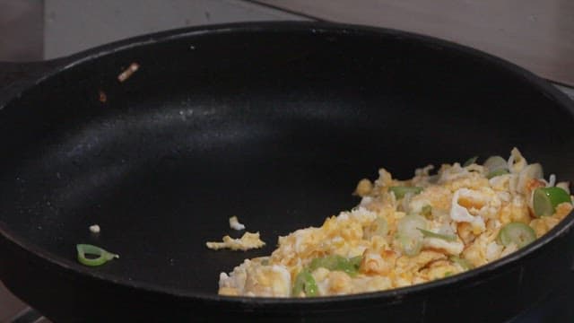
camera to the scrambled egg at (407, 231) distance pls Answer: ~74.2 cm.
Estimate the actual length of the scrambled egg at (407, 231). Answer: ~16.4 cm.
